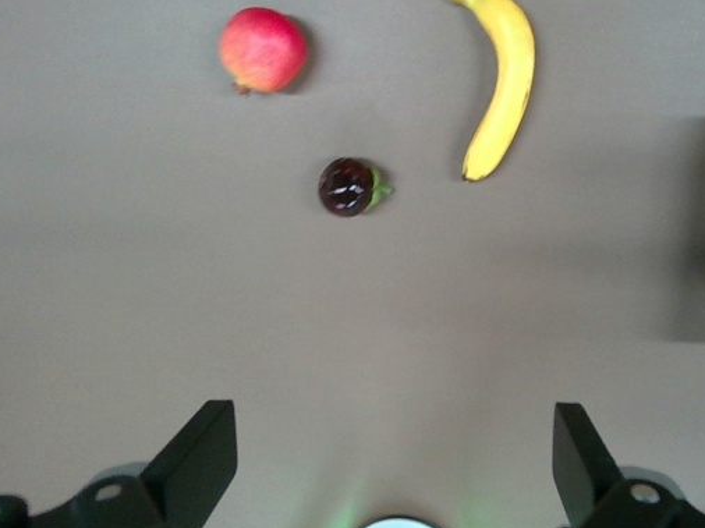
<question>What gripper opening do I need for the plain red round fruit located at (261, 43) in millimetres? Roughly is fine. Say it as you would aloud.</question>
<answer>eighty millimetres</answer>
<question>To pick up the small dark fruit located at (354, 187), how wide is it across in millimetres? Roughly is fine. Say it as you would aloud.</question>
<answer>sixty-five millimetres</answer>
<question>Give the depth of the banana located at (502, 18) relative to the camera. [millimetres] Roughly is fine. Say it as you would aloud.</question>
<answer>five hundred eight millimetres</answer>
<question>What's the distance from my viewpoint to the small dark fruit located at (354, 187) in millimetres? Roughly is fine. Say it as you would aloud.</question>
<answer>five hundred forty-four millimetres</answer>
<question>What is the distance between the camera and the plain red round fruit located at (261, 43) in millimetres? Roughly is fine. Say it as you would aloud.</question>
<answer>four hundred ninety-seven millimetres</answer>
